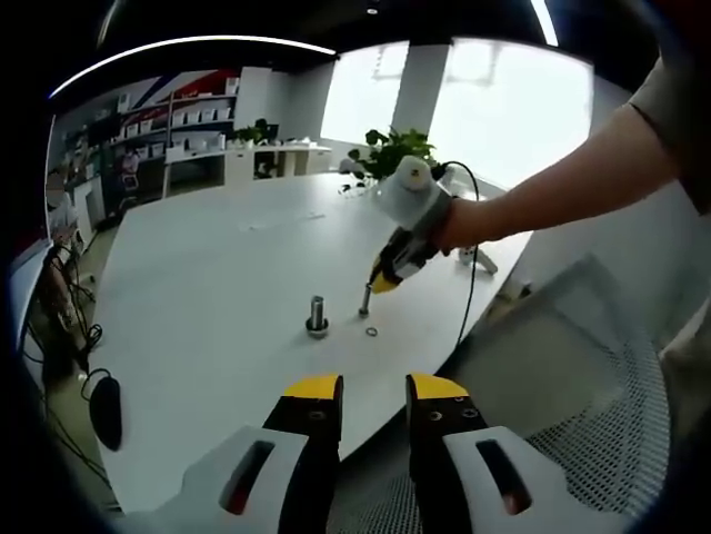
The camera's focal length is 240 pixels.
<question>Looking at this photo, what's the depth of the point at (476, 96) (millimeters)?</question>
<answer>1994 millimeters</answer>
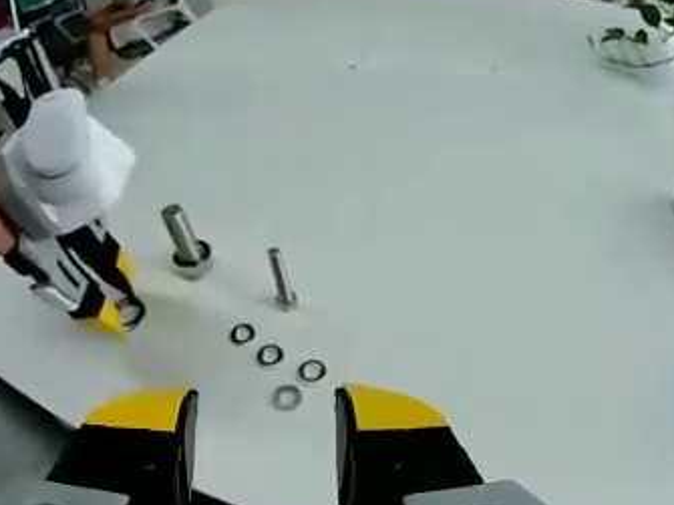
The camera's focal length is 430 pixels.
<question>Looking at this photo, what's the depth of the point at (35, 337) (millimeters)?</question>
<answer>314 millimeters</answer>
